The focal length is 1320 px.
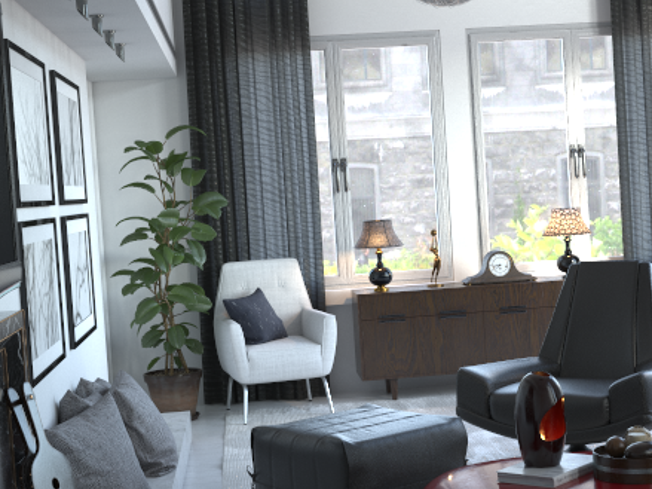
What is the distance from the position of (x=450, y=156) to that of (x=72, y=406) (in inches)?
142

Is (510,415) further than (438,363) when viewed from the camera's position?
No

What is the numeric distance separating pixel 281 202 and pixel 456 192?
105cm

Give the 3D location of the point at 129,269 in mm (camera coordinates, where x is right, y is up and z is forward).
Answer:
(-1127, -146, 7646)

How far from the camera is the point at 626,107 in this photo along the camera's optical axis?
768 cm

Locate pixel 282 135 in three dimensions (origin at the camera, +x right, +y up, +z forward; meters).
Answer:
(-0.24, 0.62, 7.51)

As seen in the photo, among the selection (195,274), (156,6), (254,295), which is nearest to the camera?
(156,6)

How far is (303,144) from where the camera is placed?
7.58 m

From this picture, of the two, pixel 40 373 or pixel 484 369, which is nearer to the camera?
pixel 40 373

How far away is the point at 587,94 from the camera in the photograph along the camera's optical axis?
7.80m

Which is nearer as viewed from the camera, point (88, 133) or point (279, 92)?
point (88, 133)

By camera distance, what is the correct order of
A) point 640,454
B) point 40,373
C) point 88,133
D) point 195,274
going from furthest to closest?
point 195,274, point 88,133, point 40,373, point 640,454

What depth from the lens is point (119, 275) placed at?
25.1 feet

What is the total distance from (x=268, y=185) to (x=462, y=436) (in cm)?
320

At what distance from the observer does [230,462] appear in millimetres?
5858

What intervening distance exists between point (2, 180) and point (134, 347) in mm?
4450

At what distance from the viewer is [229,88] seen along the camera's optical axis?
24.8 ft

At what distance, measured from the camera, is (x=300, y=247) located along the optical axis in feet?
24.9

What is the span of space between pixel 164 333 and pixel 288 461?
3266mm

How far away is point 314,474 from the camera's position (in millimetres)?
4413

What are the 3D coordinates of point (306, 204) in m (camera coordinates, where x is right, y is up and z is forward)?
(-0.11, 0.23, 7.59)

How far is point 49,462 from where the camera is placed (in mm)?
3581

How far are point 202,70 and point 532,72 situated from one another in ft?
6.37
